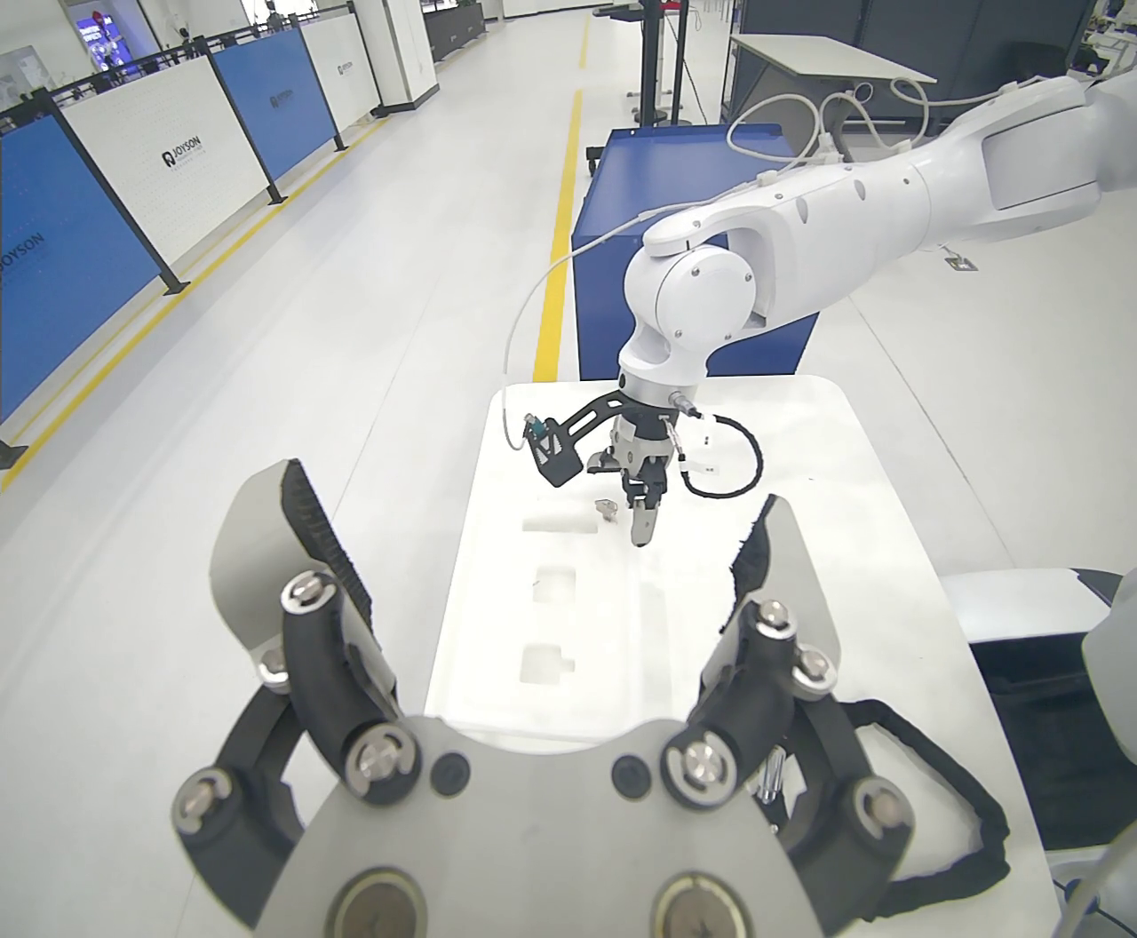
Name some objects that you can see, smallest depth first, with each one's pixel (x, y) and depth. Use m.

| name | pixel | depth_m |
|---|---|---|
| blue partition panel | [640, 170] | 0.859 |
| white partition panel | [170, 143] | 2.533 |
| blue partition panel | [272, 82] | 3.327 |
| white partition panel | [336, 48] | 4.093 |
| white pillar | [395, 38] | 4.453 |

